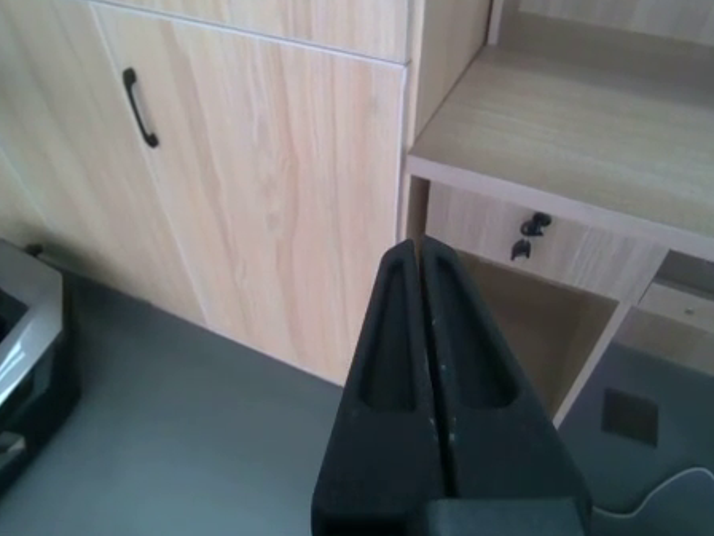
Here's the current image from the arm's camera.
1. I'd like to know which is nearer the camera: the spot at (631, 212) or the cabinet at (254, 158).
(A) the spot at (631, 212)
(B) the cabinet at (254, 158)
(A)
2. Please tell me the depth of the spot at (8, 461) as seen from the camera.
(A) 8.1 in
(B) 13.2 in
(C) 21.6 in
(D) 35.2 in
(D)
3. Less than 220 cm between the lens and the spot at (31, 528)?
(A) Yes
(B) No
(A)
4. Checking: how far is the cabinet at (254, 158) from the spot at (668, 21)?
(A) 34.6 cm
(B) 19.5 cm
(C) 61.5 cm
(C)
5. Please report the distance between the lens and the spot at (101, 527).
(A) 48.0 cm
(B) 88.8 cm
(B)
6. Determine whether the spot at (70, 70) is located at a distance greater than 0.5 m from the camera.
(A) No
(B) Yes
(B)
